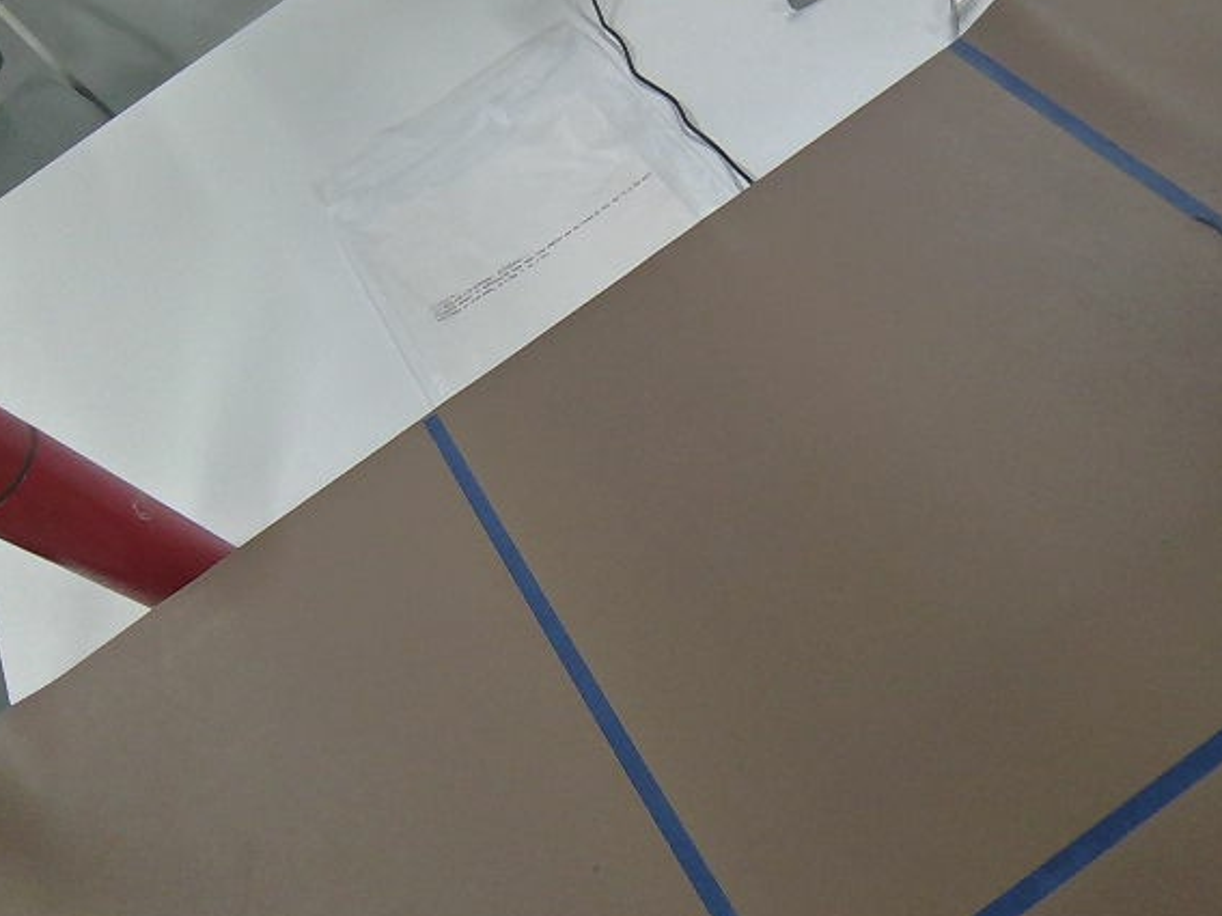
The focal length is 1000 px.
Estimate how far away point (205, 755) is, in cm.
54.1
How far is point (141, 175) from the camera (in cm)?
98.8
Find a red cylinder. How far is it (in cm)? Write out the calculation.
Position in the image: (59, 505)
Edge pixels: (59, 564), (112, 475)
Size in pixels = sqrt((112 - 59)**2 + (564 - 475)**2) = 104 px
Physical size ~ 5.9 cm
Distance from the camera = focal length * physical size / size in pixels = 1000 * 5.9 / 104 = 56.7 cm
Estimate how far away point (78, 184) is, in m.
1.011
